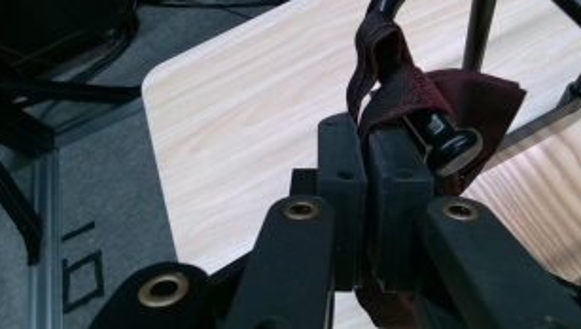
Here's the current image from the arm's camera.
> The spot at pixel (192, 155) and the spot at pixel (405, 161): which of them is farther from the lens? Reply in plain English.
The spot at pixel (192, 155) lies farther out.
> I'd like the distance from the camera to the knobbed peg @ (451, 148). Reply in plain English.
About 82 millimetres.
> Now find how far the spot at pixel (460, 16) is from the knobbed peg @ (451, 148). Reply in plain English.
Approximately 294 millimetres.
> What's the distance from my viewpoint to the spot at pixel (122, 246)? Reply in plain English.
Maybe 1078 millimetres.
